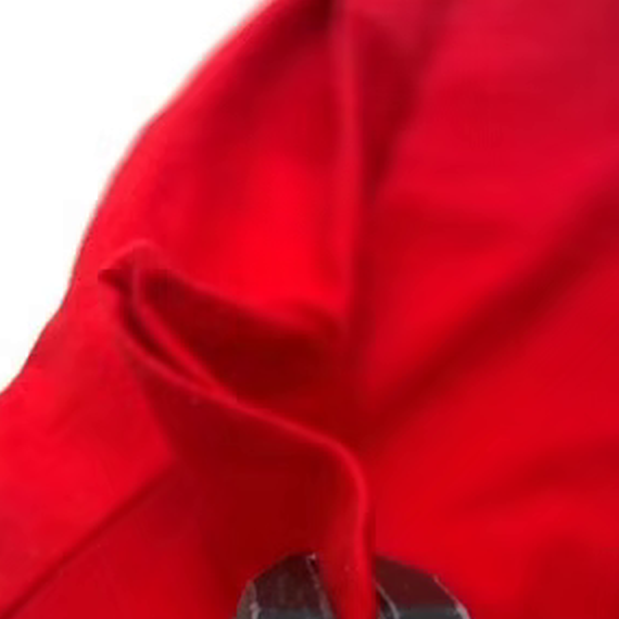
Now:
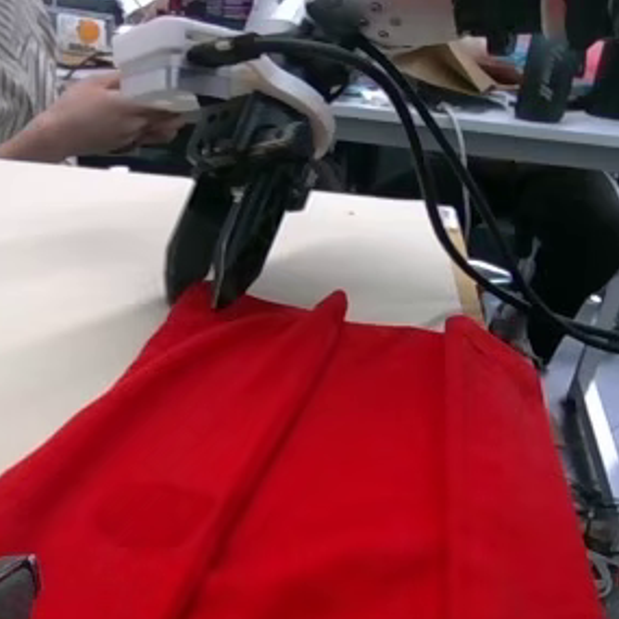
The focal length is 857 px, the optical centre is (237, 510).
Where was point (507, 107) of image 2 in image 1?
out of view
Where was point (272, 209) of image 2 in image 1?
out of view
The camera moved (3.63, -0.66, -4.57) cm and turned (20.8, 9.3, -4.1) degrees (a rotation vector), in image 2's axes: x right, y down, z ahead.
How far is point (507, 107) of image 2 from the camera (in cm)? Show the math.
Match in image 1: out of view, so can't triangulate
Estimated depth ≈ 113.7 cm
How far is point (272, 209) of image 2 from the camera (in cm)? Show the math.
Match in image 1: out of view, so can't triangulate
Estimated depth ≈ 40.7 cm
